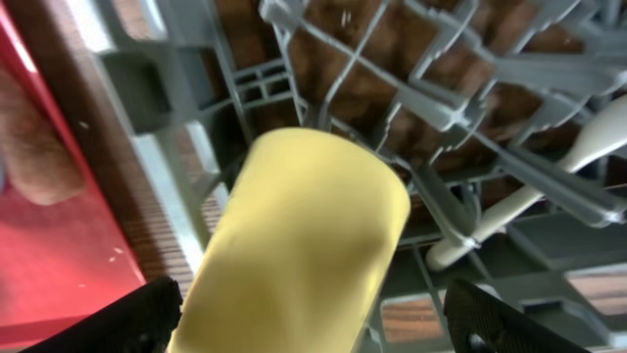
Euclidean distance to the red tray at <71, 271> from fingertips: 27 centimeters
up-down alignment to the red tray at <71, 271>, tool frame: down 12 centimeters
